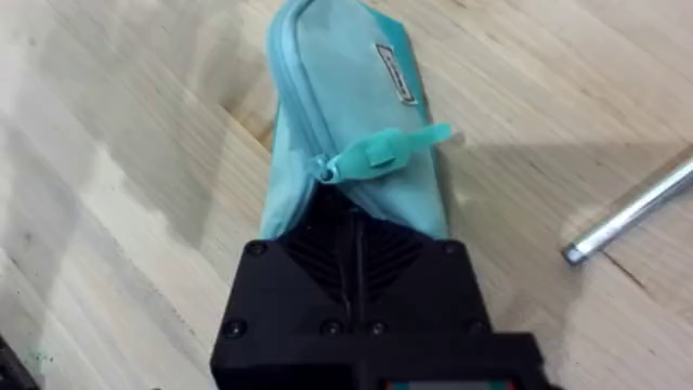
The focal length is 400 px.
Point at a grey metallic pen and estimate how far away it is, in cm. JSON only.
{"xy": [677, 179], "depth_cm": 20.2}
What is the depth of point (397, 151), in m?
0.18
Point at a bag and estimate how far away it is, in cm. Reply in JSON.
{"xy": [386, 161], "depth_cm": 17.8}
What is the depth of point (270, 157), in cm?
26.8
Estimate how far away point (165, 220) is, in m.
0.29
